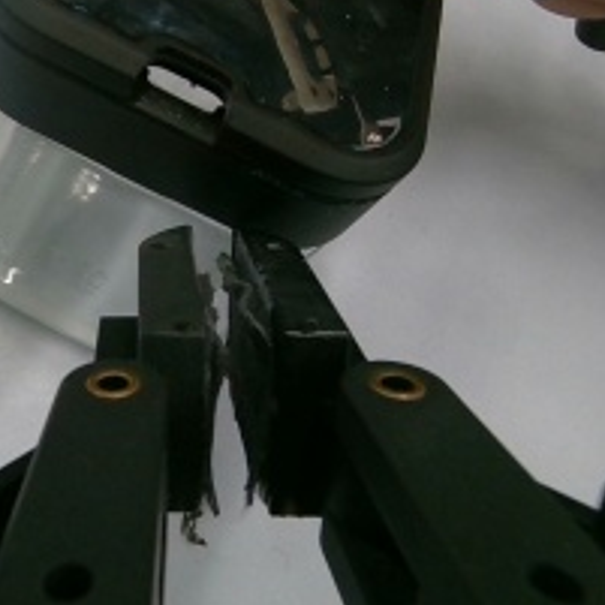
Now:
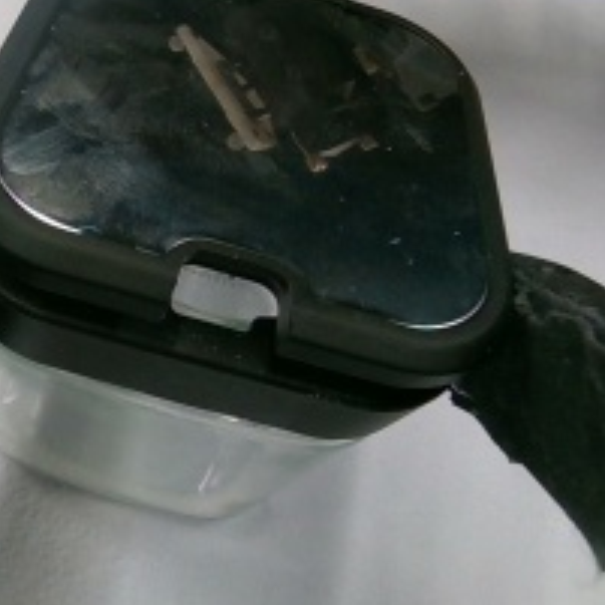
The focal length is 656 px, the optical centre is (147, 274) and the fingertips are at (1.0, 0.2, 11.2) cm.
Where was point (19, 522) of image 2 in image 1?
out of view
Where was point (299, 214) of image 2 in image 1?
[257, 43]
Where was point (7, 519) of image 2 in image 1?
out of view
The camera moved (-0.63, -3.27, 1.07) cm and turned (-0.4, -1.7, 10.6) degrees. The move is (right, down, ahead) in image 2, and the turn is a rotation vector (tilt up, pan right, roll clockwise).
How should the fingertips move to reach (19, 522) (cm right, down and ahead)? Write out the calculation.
Match in image 1: out of view, so can't triangulate
Depth ≈ 14.4 cm
Right of the camera = (x − centre x) × depth / focal length = (19 − 147) × 14.4 / 656 = -2.8 cm
Down from the camera = (y − centre y) × depth / focal length = (522 − 274) × 14.4 / 656 = 5.4 cm
Offset = (right, down, depth) − fingertips = (-2.8, 5.4, 14.4) − (1.0, 0.2, 11.2) = (-3.8, 5.2, 3.2) cm
Would the fingertips close on that exact spot? no
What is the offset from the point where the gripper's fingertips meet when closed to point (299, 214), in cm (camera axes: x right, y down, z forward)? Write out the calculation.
Match in image 1: (257, 43)
Lens distortion: small
Without the rotation = (257, 43) rotated by (0.4, 1.7, -10.6) degrees = (232, 19)
Shift in y = 19 − 214 = -195 px
Pixels from centre = 19 − 274 = -255 px
Depth = (focal length × move down − pixels from centre × move ahead) / shift = (656 × (-3.27) − (-255) × 1.07) / (-195) = (-2145.12 − (-272.85)) / (-195) = -1872.27 / (-195) = 9.6 cm
Right of the camera = (x − centre x) × depth / focal length = (299 − 147) × 9.6 / 656 = 2.2 cm
Down from the camera = (y − centre y) × depth / focal length = (214 − 274) × 9.6 / 656 = -0.9 cm
Offset = (right, down, depth) − fingertips = (2.2, -0.9, 9.6) − (1.0, 0.2, 11.2) = (1.2, -1.1, -1.6) cm
Would the fingertips close on that exact spot? maybe
